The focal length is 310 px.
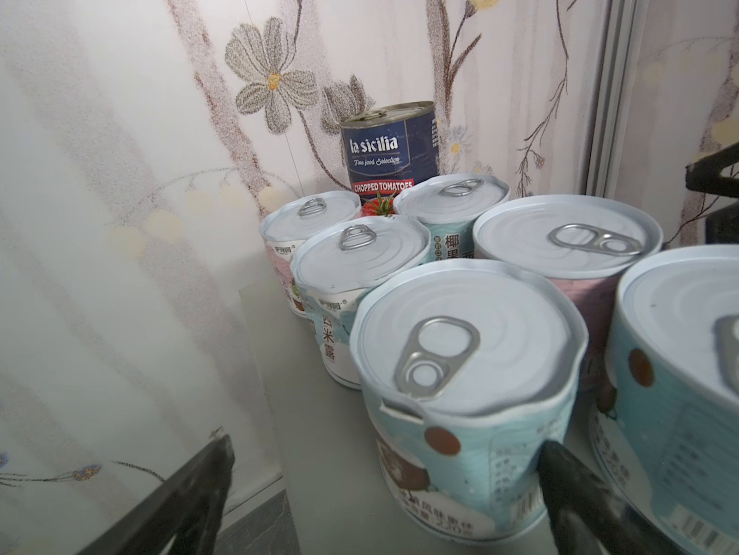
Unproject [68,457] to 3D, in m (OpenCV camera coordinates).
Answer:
(-0.349, 0.195, 0.380)

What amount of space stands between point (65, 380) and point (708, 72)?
94.9cm

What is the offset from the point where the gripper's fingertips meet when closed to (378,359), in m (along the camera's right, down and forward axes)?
(-0.001, -0.026, 0.002)

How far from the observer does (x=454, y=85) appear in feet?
1.467

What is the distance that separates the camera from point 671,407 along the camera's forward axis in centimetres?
7.7

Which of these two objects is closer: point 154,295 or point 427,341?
point 427,341

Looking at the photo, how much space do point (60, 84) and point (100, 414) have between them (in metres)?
0.325

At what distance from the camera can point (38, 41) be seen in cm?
26.3

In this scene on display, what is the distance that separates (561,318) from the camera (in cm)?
9.6

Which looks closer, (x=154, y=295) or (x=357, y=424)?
(x=357, y=424)

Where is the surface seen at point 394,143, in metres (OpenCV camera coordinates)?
(0.018, -0.086, 0.211)

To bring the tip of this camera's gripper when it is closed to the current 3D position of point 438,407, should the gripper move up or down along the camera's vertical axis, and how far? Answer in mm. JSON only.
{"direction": "up", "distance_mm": 18}

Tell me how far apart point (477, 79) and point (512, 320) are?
48.1cm

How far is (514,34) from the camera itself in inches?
18.10

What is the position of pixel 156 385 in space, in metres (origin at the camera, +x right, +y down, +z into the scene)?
(-0.264, 0.126, 0.399)

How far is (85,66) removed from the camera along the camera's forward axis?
279 mm

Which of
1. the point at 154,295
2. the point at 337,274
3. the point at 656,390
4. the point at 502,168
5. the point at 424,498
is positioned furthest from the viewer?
the point at 502,168

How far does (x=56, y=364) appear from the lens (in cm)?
34.4

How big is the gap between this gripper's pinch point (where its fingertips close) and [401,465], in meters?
0.009

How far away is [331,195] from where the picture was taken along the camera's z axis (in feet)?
0.806

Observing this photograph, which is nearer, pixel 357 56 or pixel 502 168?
pixel 357 56

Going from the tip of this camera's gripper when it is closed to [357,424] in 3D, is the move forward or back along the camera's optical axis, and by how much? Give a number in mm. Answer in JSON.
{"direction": "forward", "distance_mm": 56}

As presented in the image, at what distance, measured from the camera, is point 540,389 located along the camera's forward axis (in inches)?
3.06

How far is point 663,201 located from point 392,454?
29.30 inches

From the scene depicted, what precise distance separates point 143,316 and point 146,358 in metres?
0.053

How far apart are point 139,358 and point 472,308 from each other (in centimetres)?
41.8

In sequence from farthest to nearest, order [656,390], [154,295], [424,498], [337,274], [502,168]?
[502,168] > [154,295] > [337,274] > [424,498] > [656,390]
